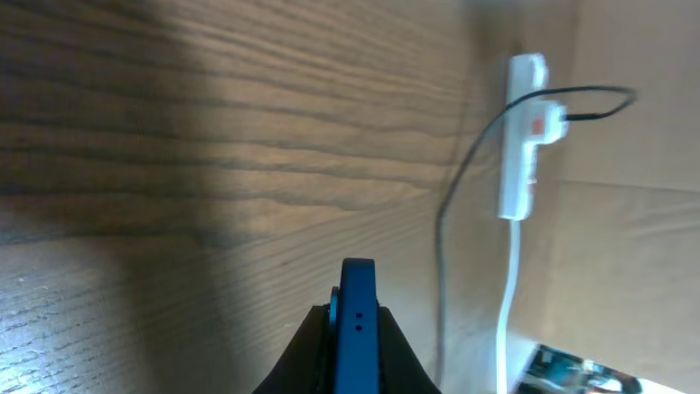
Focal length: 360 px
(1) camera to the spot at pixel 154,313 distance pls
Use cm. A rough figure will do. Just the number.
Solution: 14
(2) camera to the spot at pixel 488,276 distance pls
Use cm. A rough figure will do. Just the number.
Solution: 48
(3) Find the distance between the spot at pixel 94,268 and the camera. Use cm. A rough figure will do. Just the number.
Solution: 12
(4) Which has more distance from the camera: the spot at pixel 555,134 or the spot at pixel 255,136?
Solution: spot at pixel 555,134
(5) Estimate the distance between the camera and the spot at pixel 562,290. Use cm. A rough figure will do. Just the number.
Solution: 83
